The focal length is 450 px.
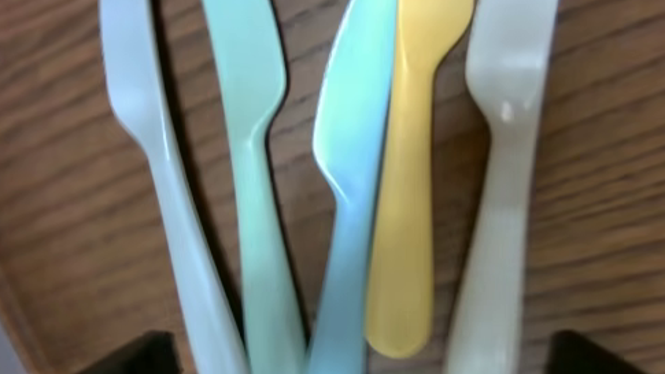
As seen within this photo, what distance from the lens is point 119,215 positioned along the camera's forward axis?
163 mm

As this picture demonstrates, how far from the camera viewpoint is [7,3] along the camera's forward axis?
0.15 meters

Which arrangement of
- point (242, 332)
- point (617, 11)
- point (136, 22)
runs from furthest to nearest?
point (242, 332), point (136, 22), point (617, 11)

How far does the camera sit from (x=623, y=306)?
0.450 feet

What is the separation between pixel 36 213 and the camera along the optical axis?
0.554 feet

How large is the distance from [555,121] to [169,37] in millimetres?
124

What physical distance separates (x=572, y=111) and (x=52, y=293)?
0.640ft

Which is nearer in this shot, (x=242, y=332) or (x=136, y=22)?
(x=136, y=22)

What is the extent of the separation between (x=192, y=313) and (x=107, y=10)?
106mm

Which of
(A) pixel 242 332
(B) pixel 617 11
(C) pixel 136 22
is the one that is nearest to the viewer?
(B) pixel 617 11

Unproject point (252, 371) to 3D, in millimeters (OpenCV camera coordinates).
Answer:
(-29, 68, 164)

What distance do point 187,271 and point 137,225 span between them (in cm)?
2.5

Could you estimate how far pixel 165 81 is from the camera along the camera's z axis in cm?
15.0

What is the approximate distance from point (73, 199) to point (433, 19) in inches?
5.47

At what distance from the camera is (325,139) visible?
0.14 m

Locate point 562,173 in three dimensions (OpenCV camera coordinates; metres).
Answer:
(0.071, -0.004, 0.132)

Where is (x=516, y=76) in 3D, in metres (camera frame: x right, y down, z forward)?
(0.054, -0.033, 0.128)

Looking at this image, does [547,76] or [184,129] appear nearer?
[547,76]

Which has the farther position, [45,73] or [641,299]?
[45,73]

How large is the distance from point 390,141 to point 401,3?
4.0 cm

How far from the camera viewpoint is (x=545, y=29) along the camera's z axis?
12.4cm

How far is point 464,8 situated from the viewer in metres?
0.13

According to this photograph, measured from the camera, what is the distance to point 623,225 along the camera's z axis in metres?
0.13
